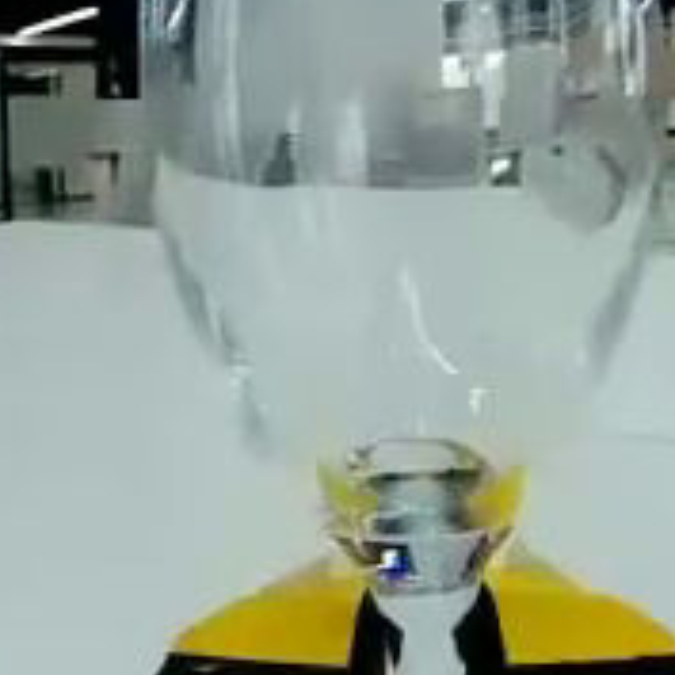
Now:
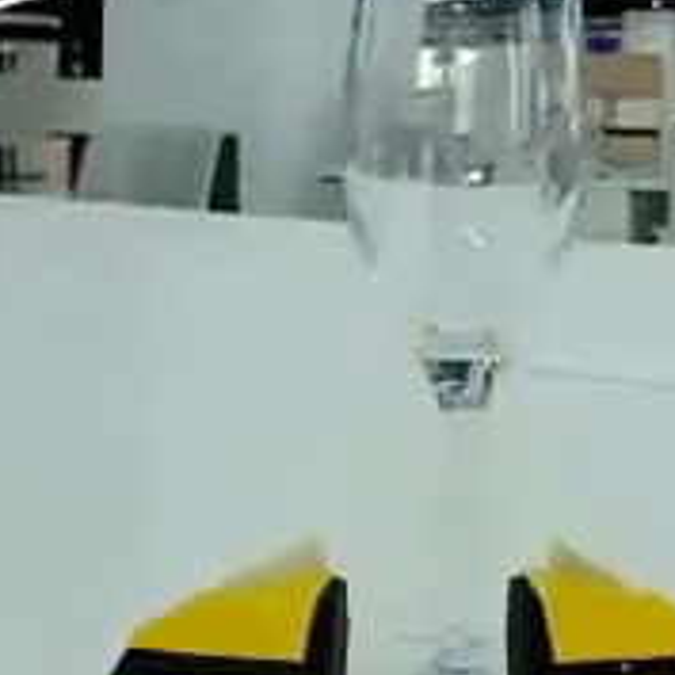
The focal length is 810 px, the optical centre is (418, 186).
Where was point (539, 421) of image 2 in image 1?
[578, 502]
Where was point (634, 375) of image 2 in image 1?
out of view
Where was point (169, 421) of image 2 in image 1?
[134, 505]
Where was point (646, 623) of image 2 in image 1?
on the gripper
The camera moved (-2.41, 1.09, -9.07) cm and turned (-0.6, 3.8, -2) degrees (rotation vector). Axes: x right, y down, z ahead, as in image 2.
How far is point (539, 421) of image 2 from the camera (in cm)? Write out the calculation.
Match in image 1: (578, 502)
Lens distortion: too large to triangulate
Depth ~ 45.1 cm
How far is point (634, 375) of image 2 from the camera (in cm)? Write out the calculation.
Match in image 1: out of view, so can't triangulate
Depth ~ 52.7 cm
